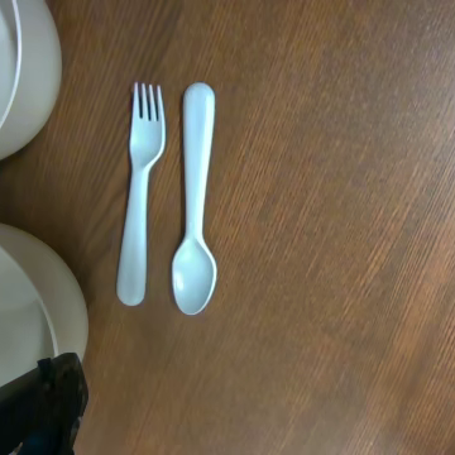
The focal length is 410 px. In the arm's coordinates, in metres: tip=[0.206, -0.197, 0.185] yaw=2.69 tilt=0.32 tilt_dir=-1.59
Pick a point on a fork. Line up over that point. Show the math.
Fork: pixel (147, 143)
Where the gripper would land: (321, 236)
Offset right in the image ≈ -0.124 m
Offset up in the image ≈ 0.065 m
Image right, in the arm's axes = (cos(yaw), sin(yaw)) = (cos(2.69), sin(2.69)) = (-0.900, 0.436)
Image up, in the arm's axes = (-sin(yaw), cos(yaw)) = (-0.436, -0.900)
Move = offset right * image right + offset up * image up = -0.124 * (-0.900, 0.436) + 0.065 * (-0.436, -0.900) = (0.083, -0.113) m
New position = tip + move = (0.206, -0.197) + (0.083, -0.113) = (0.289, -0.310) m
Distance to move = sqrt(0.083^2 + (-0.113)^2) = 0.140 m
Lined up before moving (within 0.02 m)? 0.140 >= 0.02, so no
